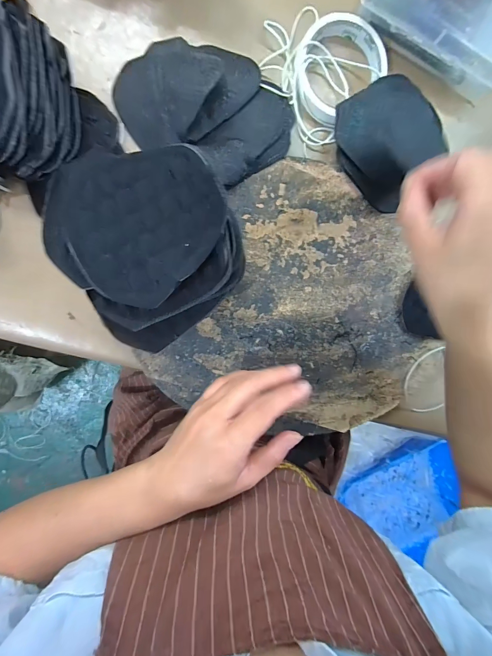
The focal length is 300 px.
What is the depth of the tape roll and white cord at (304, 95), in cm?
29.1
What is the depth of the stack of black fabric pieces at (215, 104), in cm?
27.3
